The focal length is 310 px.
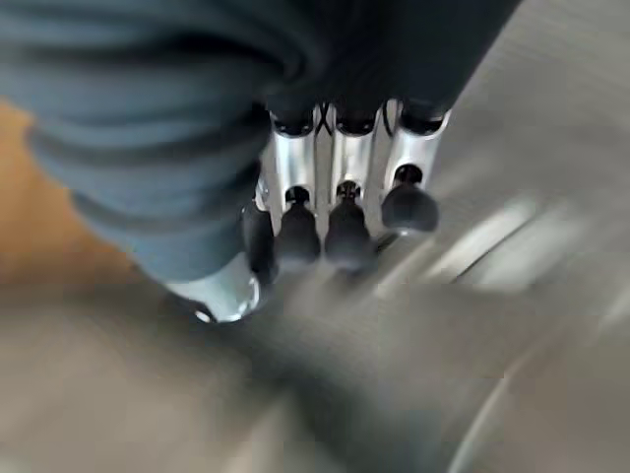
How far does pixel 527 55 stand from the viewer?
45.2 centimetres

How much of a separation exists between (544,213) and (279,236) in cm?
50.4

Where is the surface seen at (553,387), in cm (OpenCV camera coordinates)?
(39.2, 20.6, 47.9)

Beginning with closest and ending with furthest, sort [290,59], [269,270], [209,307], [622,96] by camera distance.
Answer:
[290,59], [209,307], [269,270], [622,96]

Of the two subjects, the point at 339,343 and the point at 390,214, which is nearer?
the point at 390,214

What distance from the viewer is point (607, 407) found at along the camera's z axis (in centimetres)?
47.5

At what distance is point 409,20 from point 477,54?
0.038 metres

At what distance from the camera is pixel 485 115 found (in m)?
0.458

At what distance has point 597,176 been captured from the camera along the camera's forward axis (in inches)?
17.65

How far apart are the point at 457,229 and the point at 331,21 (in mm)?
478

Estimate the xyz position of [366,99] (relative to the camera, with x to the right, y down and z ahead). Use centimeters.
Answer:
(1.9, -4.5, 8.9)

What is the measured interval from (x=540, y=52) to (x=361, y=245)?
21.42 inches

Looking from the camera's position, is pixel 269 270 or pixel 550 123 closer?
pixel 269 270

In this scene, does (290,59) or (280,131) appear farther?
(280,131)

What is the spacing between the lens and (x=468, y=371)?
0.489 m

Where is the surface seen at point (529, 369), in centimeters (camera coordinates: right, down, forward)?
(35.3, 17.7, 47.9)

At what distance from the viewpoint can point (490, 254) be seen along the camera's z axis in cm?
47.0

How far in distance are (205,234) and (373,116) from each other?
0.071 m

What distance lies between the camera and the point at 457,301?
48.0 centimetres

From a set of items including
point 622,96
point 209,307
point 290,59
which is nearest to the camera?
point 290,59

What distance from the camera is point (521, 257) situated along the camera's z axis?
0.466 metres

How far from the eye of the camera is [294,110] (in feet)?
0.301

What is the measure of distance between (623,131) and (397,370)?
0.486m
